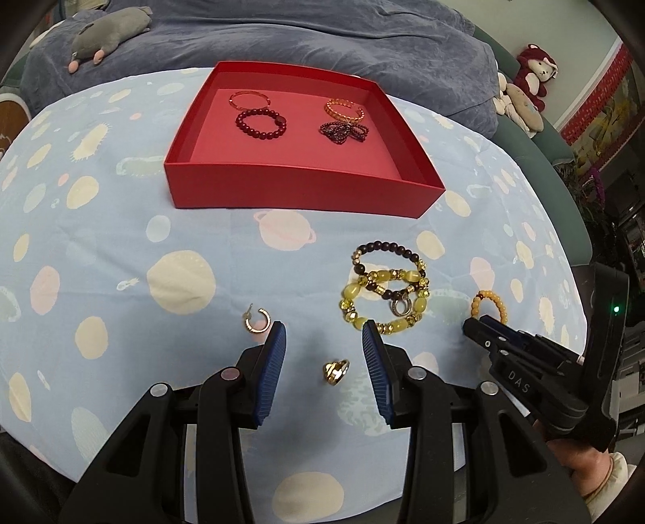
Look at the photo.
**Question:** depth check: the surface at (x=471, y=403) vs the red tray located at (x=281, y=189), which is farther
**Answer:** The red tray located at (x=281, y=189).

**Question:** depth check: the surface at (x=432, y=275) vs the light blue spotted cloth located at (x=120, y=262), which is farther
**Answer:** The surface at (x=432, y=275).

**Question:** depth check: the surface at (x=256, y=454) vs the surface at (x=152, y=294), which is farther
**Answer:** The surface at (x=152, y=294).

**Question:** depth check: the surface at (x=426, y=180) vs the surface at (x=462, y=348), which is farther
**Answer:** The surface at (x=426, y=180).

